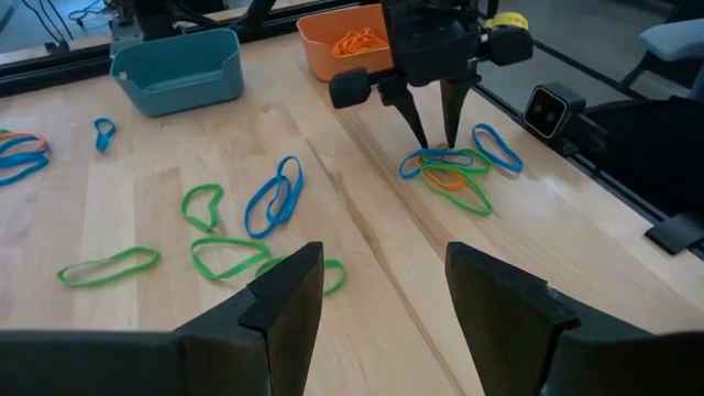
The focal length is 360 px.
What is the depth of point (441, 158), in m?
0.372
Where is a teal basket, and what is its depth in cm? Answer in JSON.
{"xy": [177, 73], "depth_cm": 50.5}
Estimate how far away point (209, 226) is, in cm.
32.5
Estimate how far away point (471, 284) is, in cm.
8.9
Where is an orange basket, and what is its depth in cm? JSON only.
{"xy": [323, 28], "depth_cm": 52.1}
